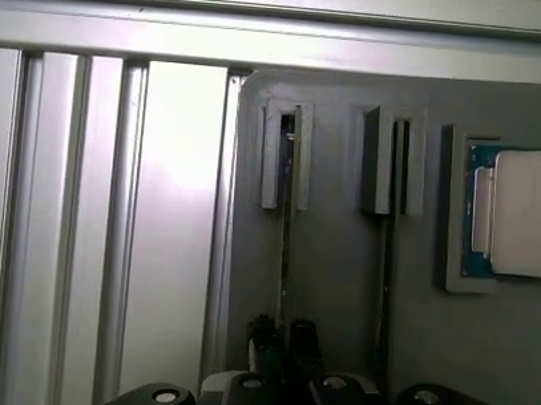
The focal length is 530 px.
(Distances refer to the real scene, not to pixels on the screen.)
The spot at [262, 174] and the spot at [297, 85] are 3.9 centimetres apart.
The distance separating the spot at [161, 61] and the spot at [24, 233] is roughly 8.3 centimetres.
Looking through the camera, the spot at [161, 61] is about 19.3 centimetres away.
The Euclidean distance from the spot at [60, 314] to the spot at [471, 306] measures 15.1 centimetres.
The spot at [262, 174] lies at roughly 16.9 centimetres from the camera.
